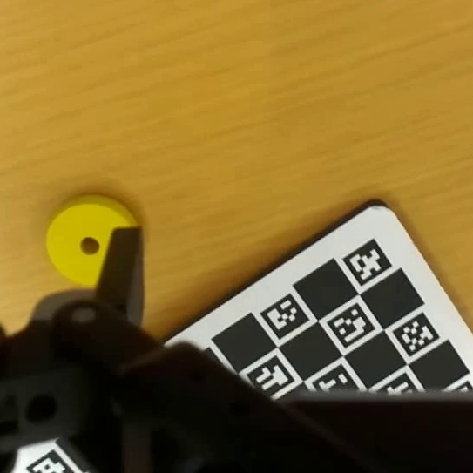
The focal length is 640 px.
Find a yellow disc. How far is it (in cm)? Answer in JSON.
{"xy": [86, 219], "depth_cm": 24.8}
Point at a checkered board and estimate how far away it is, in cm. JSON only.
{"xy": [342, 323], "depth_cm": 26.2}
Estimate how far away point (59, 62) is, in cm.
24.1
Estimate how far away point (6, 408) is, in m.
0.109
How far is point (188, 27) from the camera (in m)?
0.238
